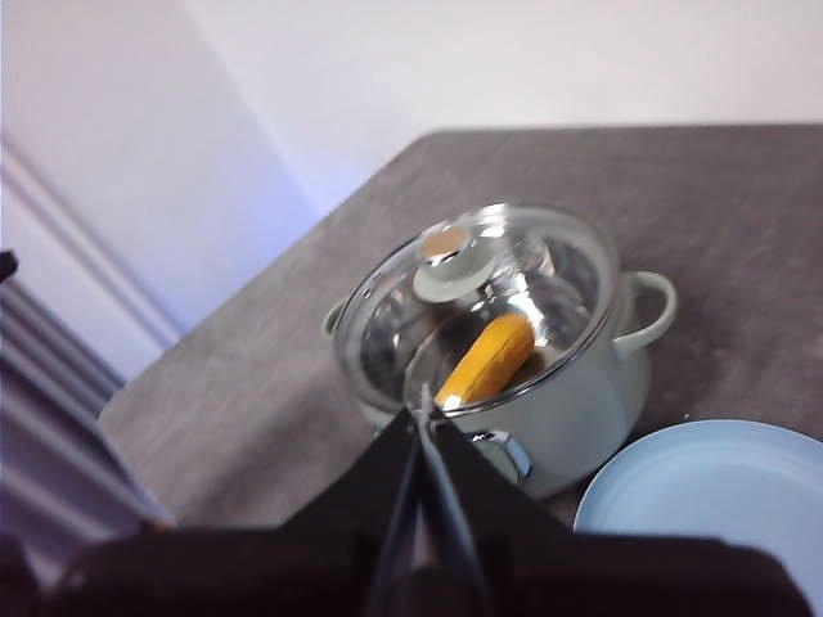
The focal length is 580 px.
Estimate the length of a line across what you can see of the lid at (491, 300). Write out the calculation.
True size ~ 22.9 cm
Edges: (354, 388), (598, 232)
Apparent size = sqrt((598 - 354)**2 + (388 - 232)**2) = 290 px
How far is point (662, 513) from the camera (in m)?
0.420
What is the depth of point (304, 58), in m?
1.264
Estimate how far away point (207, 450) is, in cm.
67.8
